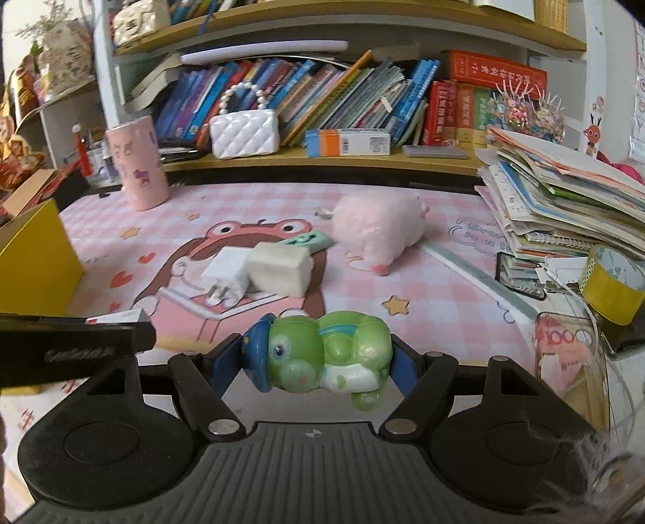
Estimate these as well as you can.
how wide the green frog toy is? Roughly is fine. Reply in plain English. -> The real-world width of the green frog toy is close to 3 centimeters.
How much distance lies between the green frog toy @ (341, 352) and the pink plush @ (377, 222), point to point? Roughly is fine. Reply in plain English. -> The green frog toy @ (341, 352) and the pink plush @ (377, 222) are 18 centimeters apart.
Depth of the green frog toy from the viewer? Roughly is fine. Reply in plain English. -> The green frog toy appears at a camera distance of 12 centimeters.
